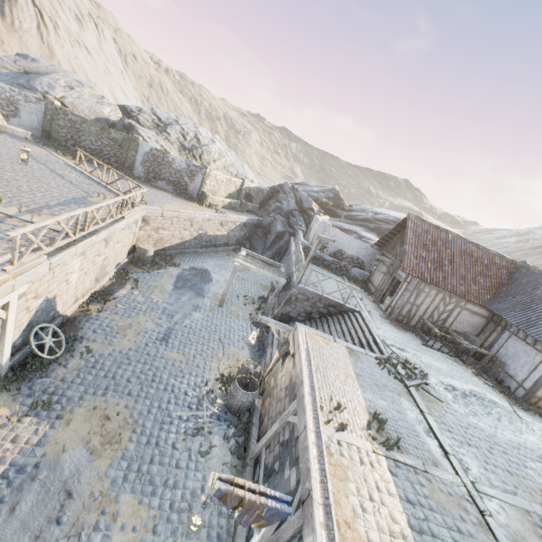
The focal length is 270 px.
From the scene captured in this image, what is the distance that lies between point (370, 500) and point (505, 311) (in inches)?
560

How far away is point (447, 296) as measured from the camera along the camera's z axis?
1561 centimetres

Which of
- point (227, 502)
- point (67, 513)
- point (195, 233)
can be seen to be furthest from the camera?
point (195, 233)

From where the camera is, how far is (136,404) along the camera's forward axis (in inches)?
347

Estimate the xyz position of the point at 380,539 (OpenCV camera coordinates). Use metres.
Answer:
(1.90, 4.68, 4.80)

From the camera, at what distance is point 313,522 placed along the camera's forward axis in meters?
4.58

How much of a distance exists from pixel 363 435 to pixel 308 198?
89.8 feet

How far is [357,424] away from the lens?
7219 millimetres

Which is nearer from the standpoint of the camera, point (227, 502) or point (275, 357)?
point (227, 502)

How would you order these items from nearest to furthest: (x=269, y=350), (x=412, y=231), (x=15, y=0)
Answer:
1. (x=269, y=350)
2. (x=412, y=231)
3. (x=15, y=0)

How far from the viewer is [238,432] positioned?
9.36m

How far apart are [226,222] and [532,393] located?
22.2 metres

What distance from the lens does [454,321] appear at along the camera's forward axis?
16.0 meters

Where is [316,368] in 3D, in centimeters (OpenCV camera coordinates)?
(143, 309, 876)

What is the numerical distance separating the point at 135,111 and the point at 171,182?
12.2 m

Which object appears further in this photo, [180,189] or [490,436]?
[180,189]

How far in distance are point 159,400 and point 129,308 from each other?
535 centimetres

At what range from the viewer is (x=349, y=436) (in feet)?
21.9

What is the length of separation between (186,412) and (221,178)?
21.8 metres

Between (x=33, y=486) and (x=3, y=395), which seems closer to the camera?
(x=33, y=486)

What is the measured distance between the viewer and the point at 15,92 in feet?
66.3

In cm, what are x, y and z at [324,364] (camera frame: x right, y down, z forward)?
(178, 311, 914)

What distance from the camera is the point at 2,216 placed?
9.33 m
